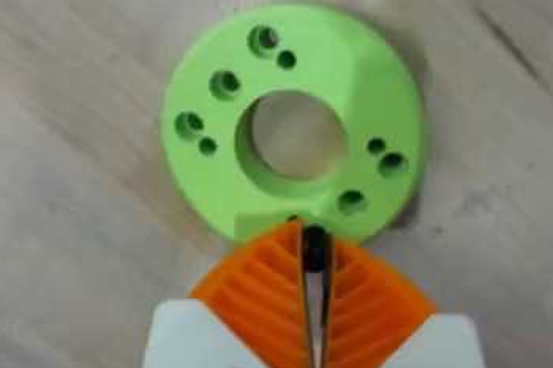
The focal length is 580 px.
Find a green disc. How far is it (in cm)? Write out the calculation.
Position in the image: (300, 48)
Edge pixels: (163, 122), (422, 122)
Size in the image = 422 − 163 = 259 px
Physical size ≈ 8.7 cm
Depth = focal length × physical size / size in the image = 580 × 8.7 / 259 = 19.5 cm
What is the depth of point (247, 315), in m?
0.163
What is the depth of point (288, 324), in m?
0.158
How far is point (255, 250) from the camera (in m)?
0.178
